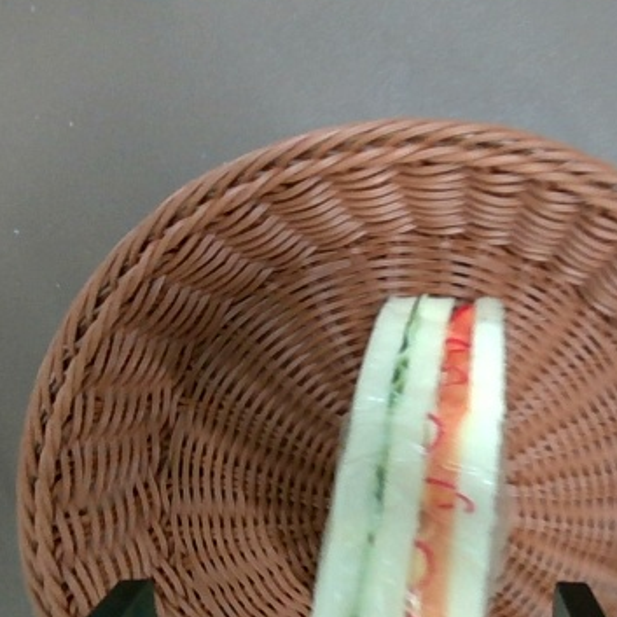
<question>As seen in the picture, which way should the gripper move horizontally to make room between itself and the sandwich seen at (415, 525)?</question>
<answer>left</answer>
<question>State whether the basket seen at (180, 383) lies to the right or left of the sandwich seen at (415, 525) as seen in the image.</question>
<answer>left</answer>
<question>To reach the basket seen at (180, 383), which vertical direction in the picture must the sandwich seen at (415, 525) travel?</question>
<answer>up</answer>
